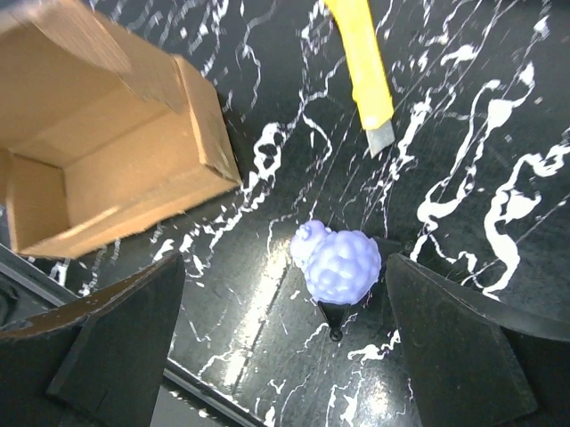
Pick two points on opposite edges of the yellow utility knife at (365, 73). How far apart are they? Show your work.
True size ~ 2.3 cm
Endpoints: (351, 78), (383, 68)
Apparent size = sqrt((383 - 351)**2 + (78 - 68)**2) = 34 px
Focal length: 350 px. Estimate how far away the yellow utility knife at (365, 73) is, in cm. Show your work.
Distance from the camera = focal length * true size / apparent size = 350 * 2.3 / 34 = 23.7 cm
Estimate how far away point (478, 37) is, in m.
0.233
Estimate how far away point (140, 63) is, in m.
0.184
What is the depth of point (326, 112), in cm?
26.0
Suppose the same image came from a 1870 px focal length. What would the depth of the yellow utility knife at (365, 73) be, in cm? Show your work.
Distance from the camera = focal length * true size / apparent size = 1870 * 2.3 / 34 = 126.5 cm
